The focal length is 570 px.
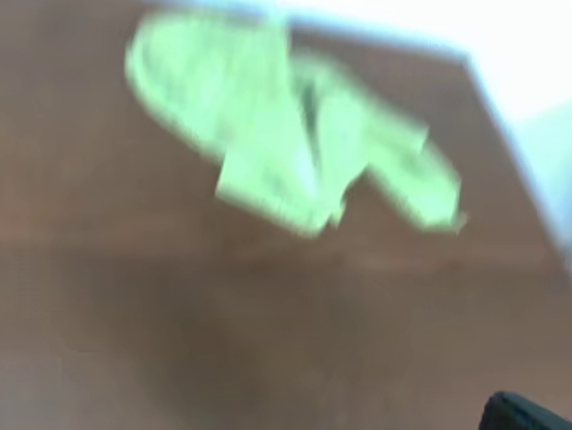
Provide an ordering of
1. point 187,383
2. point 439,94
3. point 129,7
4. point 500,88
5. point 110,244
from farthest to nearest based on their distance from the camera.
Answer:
point 500,88, point 439,94, point 129,7, point 110,244, point 187,383

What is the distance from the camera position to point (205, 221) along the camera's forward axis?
49.3cm

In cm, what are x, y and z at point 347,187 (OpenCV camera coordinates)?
(5.9, -2.7, 58.6)

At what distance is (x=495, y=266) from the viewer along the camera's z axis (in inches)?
23.80

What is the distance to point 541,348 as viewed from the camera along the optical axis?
1.858ft

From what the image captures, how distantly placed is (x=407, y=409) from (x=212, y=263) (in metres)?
0.194

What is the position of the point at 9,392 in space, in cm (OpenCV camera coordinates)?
(-18.1, 11.7, 35.0)

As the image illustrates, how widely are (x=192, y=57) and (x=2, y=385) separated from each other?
0.346m

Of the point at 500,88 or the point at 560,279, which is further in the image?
the point at 500,88

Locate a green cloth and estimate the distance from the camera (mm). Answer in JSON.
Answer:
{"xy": [278, 117], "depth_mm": 523}

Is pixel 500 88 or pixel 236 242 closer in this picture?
pixel 236 242

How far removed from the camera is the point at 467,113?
2.445 ft

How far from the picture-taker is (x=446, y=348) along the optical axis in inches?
20.54

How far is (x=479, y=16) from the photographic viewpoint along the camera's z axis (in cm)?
80.4

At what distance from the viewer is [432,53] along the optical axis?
0.795 metres

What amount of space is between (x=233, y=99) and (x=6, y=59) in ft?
0.712

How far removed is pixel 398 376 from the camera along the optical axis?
0.484 m

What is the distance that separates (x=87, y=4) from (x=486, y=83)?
59.8 cm
